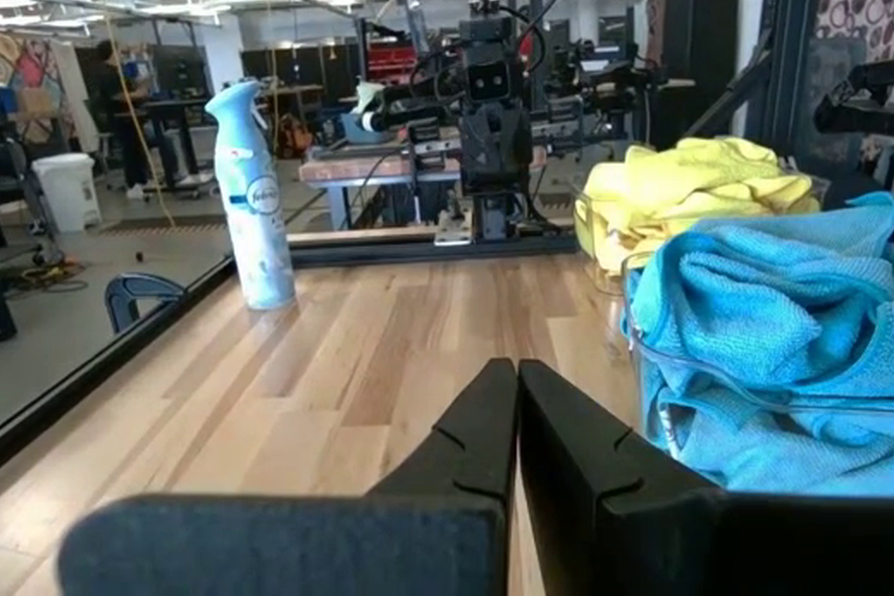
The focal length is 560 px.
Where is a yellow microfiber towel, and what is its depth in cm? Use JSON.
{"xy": [715, 176], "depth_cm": 55.1}
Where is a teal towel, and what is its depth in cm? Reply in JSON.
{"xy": [838, 321], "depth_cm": 27.1}
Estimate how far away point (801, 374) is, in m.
0.258
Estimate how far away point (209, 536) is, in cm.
3.5
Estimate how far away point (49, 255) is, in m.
3.488
